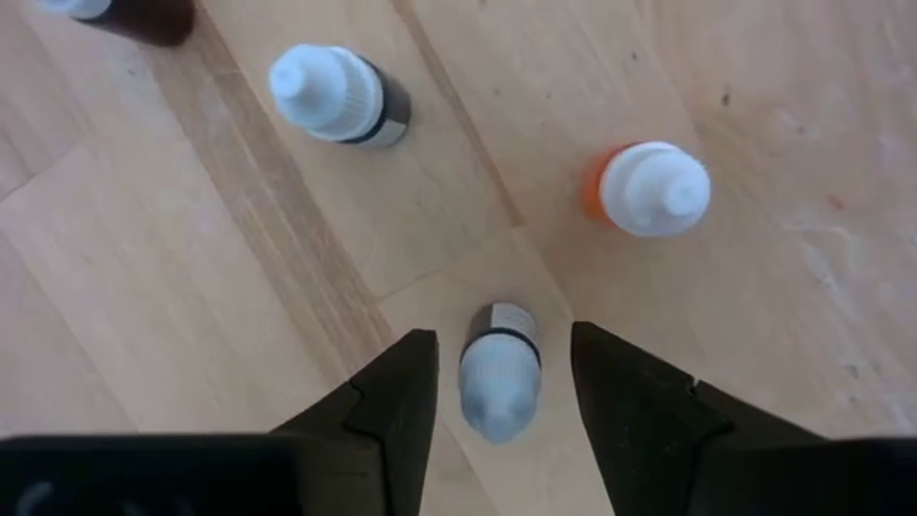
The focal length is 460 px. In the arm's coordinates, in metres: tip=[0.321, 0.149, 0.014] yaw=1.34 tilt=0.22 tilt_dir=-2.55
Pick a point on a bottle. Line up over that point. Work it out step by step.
Bottle: at (338, 99)
Spot straight below the gripper: (503, 338)
Error right in the picture ≈ -0.028 m
Error up in the picture ≈ 0.052 m
Picture right, in the arm's axes = (cos(yaw), sin(yaw)) = (cos(1.34), sin(1.34)) = (0.229, 0.973)
Picture up, in the arm's axes = (-sin(yaw), cos(yaw)) = (-0.973, 0.229)
Move = error right · picture right + error up · picture up = -0.028 · (0.229, 0.973) + 0.052 · (-0.973, 0.229) = (-0.057, -0.015) m
New position = tip + move = (0.321, 0.149) + (-0.057, -0.015) = (0.264, 0.134) m
Distance to move = √((-0.057)² + (-0.015)²) = 0.059 m
Already lined up (within 0.02 m)? 0.059 ≥ 0.02, so no
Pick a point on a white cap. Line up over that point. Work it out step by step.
White cap: at (654, 188)
Spot straight below the gripper: (503, 338)
Error right in the picture ≈ 0.026 m
Error up in the picture ≈ 0.037 m
Picture right, in the arm's axes = (cos(yaw), sin(yaw)) = (cos(1.34), sin(1.34)) = (0.229, 0.973)
Picture up, in the arm's axes = (-sin(yaw), cos(yaw)) = (-0.973, 0.229)
Move = error right · picture right + error up · picture up = 0.026 · (0.229, 0.973) + 0.037 · (-0.973, 0.229) = (-0.030, 0.034) m
New position = tip + move = (0.321, 0.149) + (-0.030, 0.034) = (0.291, 0.183) m
Distance to move = √((-0.030)² + 0.034²) = 0.045 m
Already lined up (within 0.02 m)? 0.045 ≥ 0.02, so no
